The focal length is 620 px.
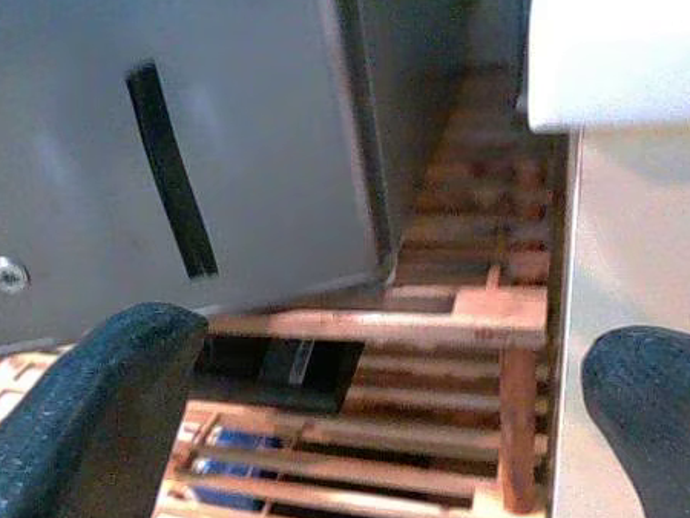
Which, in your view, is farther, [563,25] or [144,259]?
[144,259]

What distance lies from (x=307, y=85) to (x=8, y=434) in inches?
10.02

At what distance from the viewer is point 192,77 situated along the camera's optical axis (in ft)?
1.003

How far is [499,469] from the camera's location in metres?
0.429

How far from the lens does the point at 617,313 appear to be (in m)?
0.252

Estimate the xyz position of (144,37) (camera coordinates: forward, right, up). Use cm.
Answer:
(30.0, -9.5, 10.5)

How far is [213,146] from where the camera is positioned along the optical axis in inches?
12.72

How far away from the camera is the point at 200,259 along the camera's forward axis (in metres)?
0.362

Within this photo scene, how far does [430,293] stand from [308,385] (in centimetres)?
18.7

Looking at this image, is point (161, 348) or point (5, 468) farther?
point (161, 348)

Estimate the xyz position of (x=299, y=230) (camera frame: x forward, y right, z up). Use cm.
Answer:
(34.4, -2.5, 1.5)

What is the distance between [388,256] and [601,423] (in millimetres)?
260

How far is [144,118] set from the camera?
32.1cm

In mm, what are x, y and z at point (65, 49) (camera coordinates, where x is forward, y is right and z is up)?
(311, -138, 103)

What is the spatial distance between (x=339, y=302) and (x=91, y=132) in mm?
165

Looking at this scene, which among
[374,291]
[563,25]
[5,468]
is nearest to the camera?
[5,468]

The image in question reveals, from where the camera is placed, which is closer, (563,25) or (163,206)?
(563,25)

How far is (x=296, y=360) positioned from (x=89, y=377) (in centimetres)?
45.0

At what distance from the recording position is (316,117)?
30.6 cm

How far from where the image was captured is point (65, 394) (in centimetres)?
6.9

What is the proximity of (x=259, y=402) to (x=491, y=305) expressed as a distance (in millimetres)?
244

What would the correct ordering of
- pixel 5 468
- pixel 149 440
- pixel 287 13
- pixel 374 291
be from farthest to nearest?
1. pixel 374 291
2. pixel 287 13
3. pixel 149 440
4. pixel 5 468

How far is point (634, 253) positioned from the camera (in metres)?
0.233
